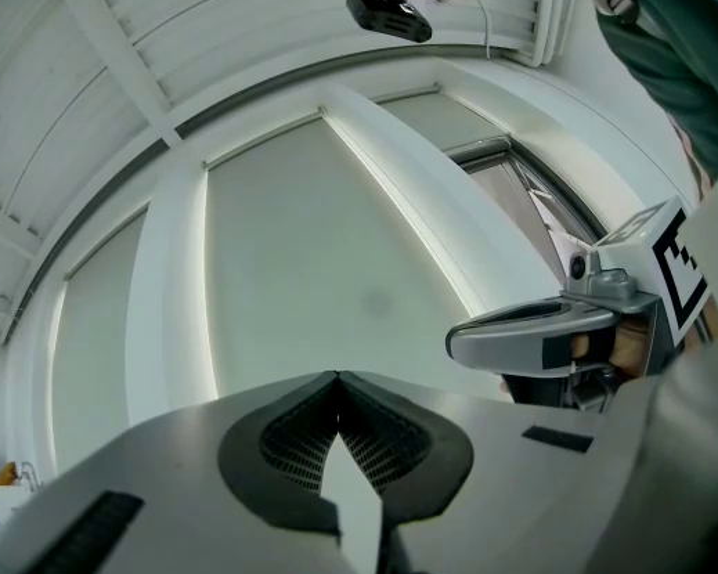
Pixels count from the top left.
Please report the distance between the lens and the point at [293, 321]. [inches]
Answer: 22.1 inches
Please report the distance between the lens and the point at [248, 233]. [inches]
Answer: 27.6 inches
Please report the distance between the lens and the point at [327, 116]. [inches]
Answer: 36.5 inches
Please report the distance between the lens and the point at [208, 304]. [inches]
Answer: 23.8 inches
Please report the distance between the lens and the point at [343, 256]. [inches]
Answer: 24.6 inches
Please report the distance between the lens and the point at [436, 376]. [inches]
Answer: 18.9 inches
